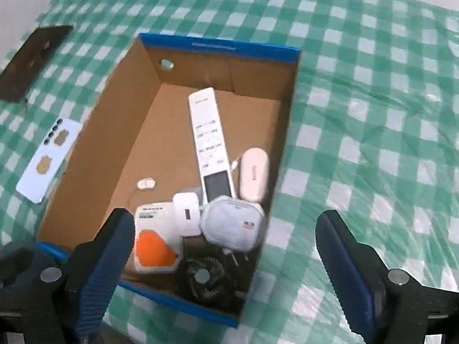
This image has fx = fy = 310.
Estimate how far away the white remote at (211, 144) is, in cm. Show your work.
Actual size ~ 4.1 cm
Opposite edges: (195, 147), (224, 142)
Apparent size = sqrt((224 - 195)**2 + (147 - 142)**2) = 29 px
Depth = focal length * actual size / apparent size = 310 * 4.1 / 29 = 43.8 cm
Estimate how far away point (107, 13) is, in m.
0.634
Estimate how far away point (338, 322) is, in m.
0.286
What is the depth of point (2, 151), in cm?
48.4
